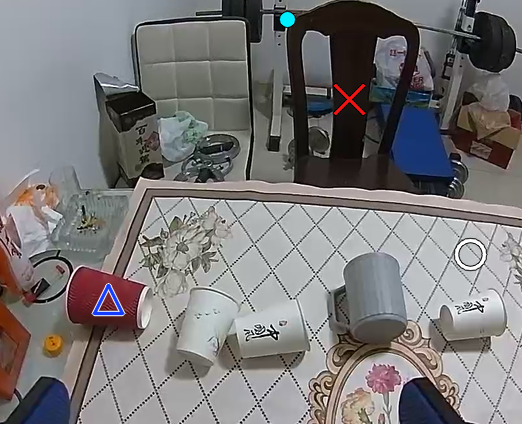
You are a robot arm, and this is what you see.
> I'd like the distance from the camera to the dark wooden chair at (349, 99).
122.6 centimetres.
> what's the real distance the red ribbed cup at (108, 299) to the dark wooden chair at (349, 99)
99.3 centimetres.
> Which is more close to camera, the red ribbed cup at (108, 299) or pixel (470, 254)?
The red ribbed cup at (108, 299).
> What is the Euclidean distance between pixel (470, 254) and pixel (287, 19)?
163.3 centimetres.
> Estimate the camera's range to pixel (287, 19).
187.7 centimetres.
